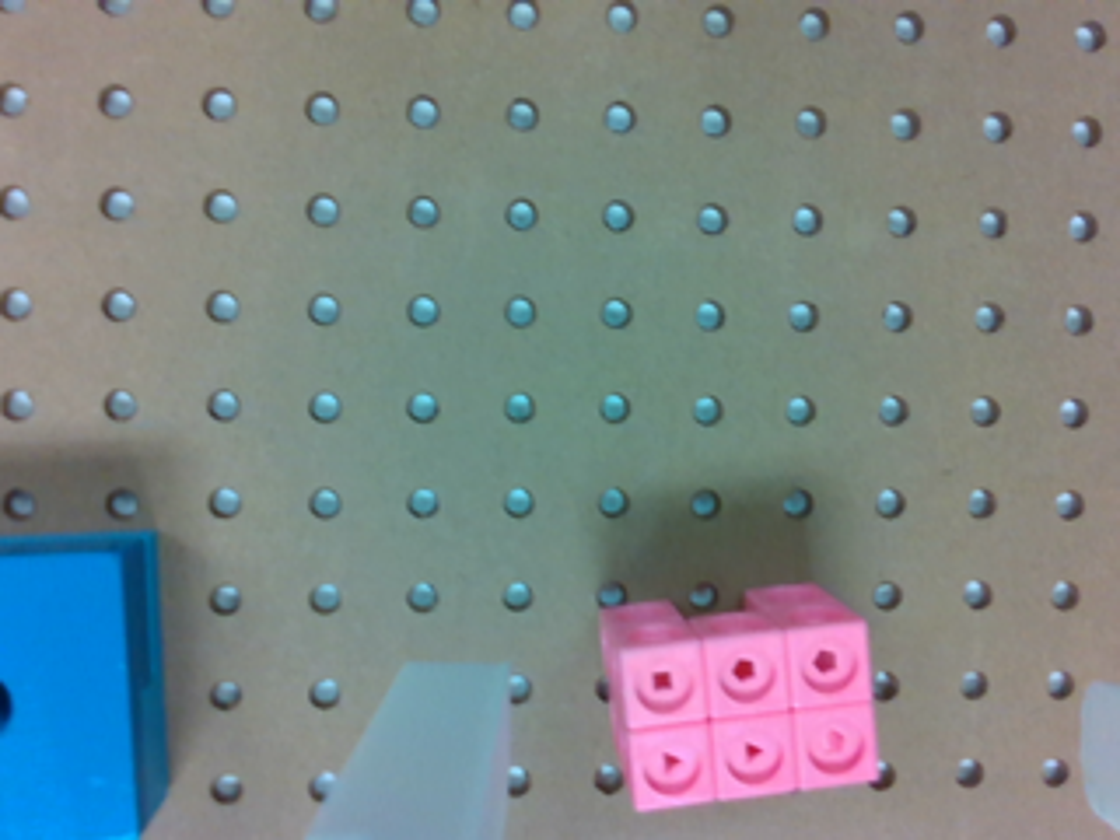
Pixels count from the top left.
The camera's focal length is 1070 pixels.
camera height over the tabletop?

265 mm.

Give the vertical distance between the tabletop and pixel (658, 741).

37 mm.

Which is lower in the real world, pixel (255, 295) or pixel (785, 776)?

Pixel (255, 295).

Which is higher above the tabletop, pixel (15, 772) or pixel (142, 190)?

Pixel (15, 772).

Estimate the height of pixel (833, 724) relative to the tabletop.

36 mm.

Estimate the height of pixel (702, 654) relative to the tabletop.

37 mm.

